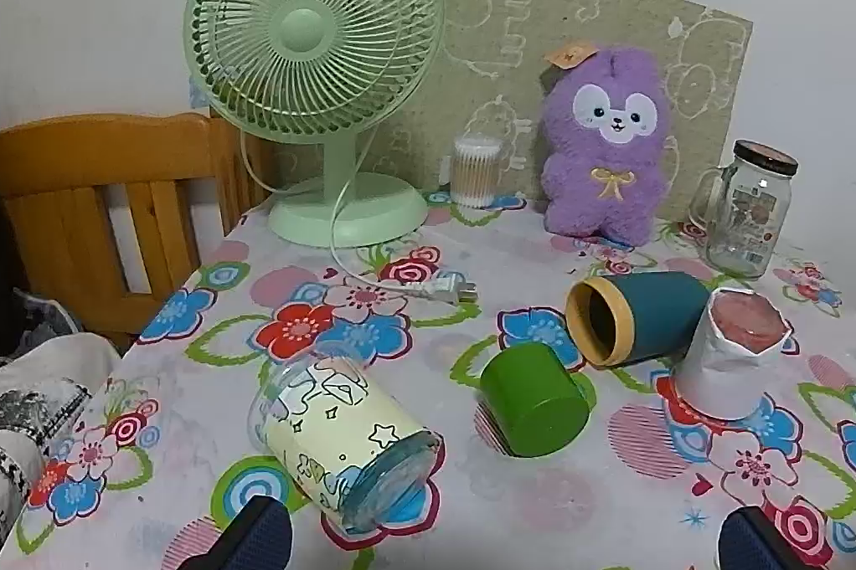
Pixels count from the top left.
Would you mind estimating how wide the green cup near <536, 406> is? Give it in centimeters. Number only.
4.9

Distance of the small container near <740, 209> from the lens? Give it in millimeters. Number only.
489

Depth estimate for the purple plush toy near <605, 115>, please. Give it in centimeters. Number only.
49.1

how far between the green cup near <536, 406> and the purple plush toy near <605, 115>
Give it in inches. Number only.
14.3

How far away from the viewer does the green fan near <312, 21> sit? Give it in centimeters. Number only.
30.9

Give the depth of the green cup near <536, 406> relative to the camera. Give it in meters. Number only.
0.274

